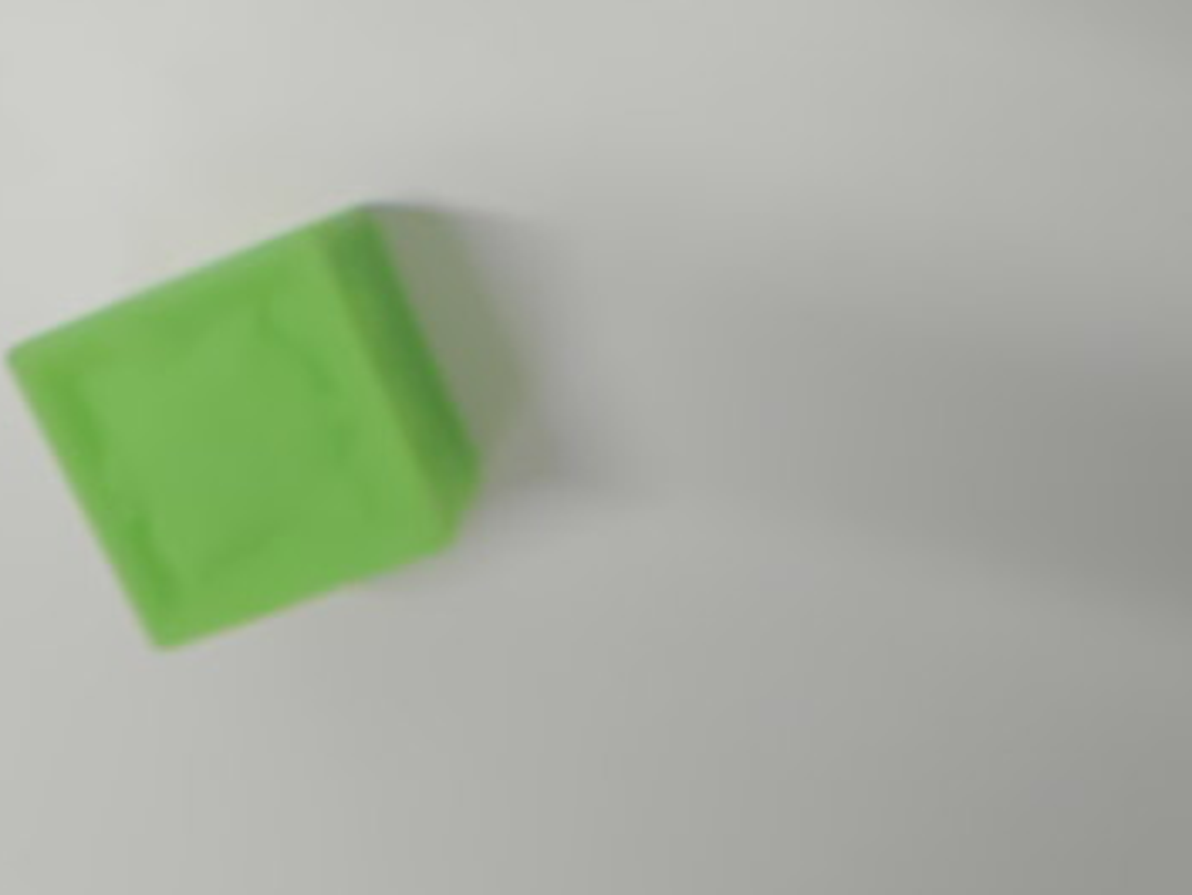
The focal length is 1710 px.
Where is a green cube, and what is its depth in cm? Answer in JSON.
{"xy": [254, 430], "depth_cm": 27.8}
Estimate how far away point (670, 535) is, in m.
0.33
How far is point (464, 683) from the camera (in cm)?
34.1
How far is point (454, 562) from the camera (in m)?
0.33
